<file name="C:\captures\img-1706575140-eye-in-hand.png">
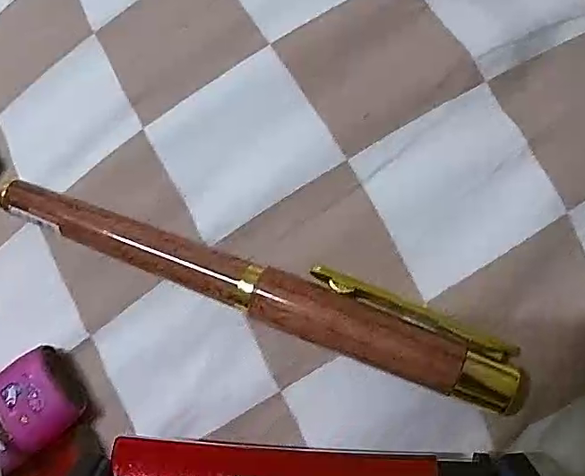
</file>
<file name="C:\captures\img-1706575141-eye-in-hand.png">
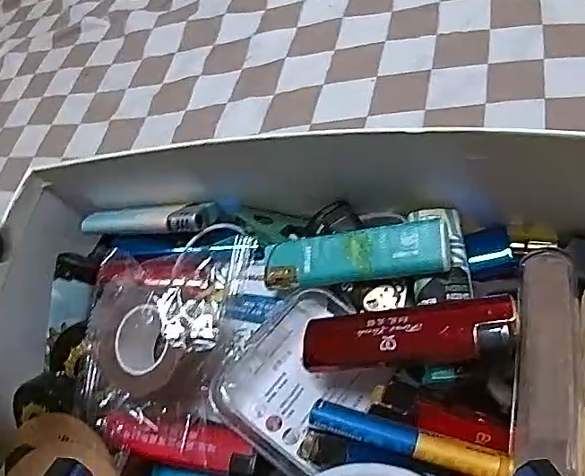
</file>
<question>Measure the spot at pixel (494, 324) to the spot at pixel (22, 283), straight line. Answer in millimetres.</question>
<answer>around 247 millimeters</answer>
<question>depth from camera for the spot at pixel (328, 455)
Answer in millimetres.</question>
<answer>around 181 millimeters</answer>
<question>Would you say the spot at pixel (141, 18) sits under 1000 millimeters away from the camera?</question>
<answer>yes</answer>
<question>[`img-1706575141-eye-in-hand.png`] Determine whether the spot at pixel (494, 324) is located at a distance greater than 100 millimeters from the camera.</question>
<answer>yes</answer>
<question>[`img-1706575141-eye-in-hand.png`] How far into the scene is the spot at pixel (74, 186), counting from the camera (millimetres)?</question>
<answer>around 297 millimeters</answer>
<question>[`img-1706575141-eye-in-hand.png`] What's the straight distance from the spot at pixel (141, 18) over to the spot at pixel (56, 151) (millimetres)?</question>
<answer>around 171 millimeters</answer>
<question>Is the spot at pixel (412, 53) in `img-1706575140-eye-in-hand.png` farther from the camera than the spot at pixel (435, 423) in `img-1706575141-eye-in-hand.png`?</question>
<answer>no</answer>
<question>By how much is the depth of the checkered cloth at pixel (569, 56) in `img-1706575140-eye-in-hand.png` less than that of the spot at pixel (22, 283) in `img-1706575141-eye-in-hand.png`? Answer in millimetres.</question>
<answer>163 millimeters</answer>
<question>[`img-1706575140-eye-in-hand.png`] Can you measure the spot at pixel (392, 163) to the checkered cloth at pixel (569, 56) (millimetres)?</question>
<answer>around 55 millimeters</answer>
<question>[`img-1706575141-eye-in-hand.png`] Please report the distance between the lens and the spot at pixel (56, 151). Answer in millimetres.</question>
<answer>around 480 millimeters</answer>
